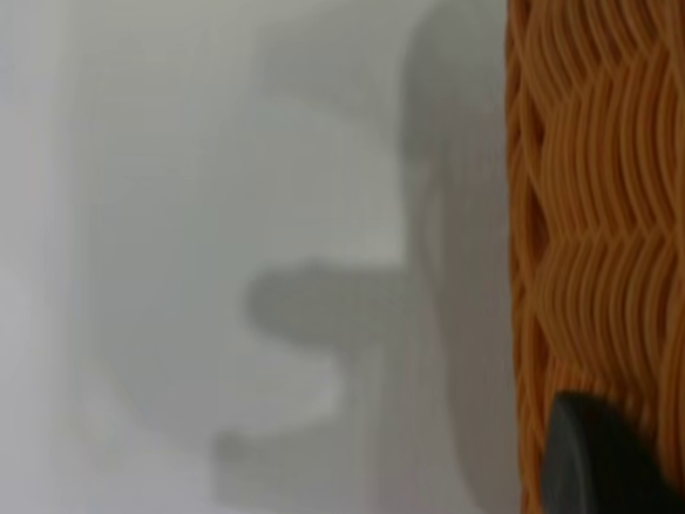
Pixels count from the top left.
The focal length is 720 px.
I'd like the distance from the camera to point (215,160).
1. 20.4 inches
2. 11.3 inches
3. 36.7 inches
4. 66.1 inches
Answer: 2. 11.3 inches
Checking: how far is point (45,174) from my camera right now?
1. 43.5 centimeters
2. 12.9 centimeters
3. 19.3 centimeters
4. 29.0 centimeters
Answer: 4. 29.0 centimeters
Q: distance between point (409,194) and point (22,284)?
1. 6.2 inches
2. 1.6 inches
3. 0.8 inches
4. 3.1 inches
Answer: 1. 6.2 inches
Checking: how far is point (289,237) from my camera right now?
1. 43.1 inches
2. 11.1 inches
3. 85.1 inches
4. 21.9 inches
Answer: 2. 11.1 inches
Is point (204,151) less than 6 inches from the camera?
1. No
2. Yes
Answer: 1. No
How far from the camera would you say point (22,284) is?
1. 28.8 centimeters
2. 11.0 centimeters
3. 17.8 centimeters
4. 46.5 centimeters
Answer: 1. 28.8 centimeters
